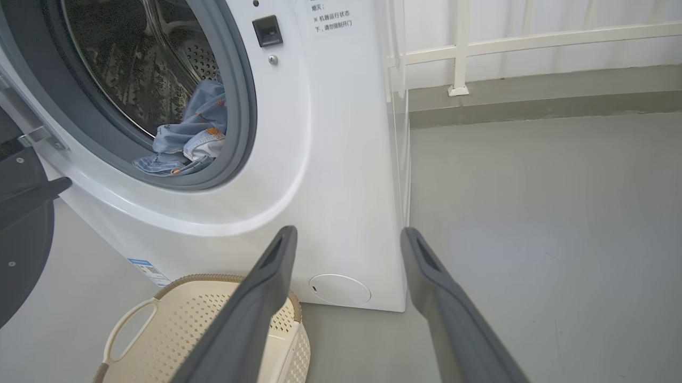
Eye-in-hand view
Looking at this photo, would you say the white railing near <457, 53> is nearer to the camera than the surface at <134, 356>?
no
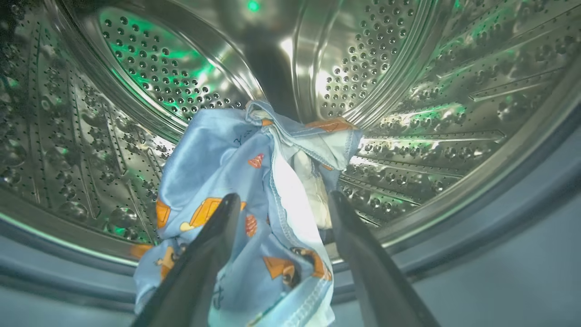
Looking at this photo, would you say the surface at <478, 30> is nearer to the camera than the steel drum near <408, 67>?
yes
